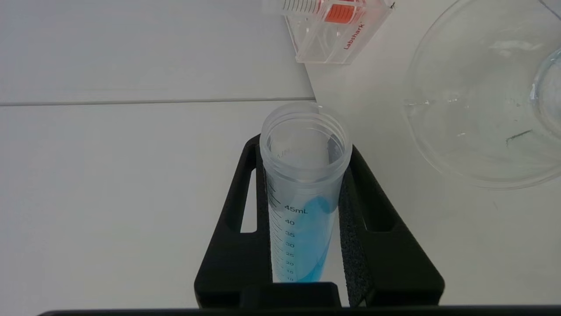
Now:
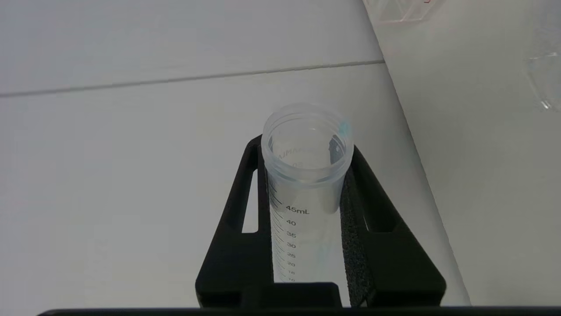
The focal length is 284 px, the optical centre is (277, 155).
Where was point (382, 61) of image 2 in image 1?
[310, 98]
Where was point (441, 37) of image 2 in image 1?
[360, 80]
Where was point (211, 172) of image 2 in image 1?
[131, 203]
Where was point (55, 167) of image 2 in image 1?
out of view
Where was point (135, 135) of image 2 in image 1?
[43, 160]
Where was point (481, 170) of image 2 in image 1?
[395, 203]
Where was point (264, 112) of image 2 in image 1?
[195, 141]
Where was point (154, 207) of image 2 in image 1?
[56, 243]
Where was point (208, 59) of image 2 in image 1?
[139, 84]
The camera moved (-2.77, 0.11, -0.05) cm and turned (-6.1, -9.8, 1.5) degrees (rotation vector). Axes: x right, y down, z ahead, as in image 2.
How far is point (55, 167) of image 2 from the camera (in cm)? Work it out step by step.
Same point in image 1: out of view, so can't triangulate
Depth by eye ≈ 34.4 cm
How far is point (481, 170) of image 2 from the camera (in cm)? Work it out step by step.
Same point in image 1: (395, 203)
Lens distortion: small
Without the rotation = (395, 203) rotated by (6.1, 9.8, -1.5) degrees = (456, 171)
Disparity in x = 456 - 481 = -25 px
Pixels from centre = 456 - 277 = 179 px
Depth = (focal length * move right - pixels from centre * move ahead) / disparity = (284 * (-2.77) - 179 * (-0.05)) / (-25) = (-786.68 - (-8.95)) / (-25) = -777.73 / (-25) = 31.1 cm
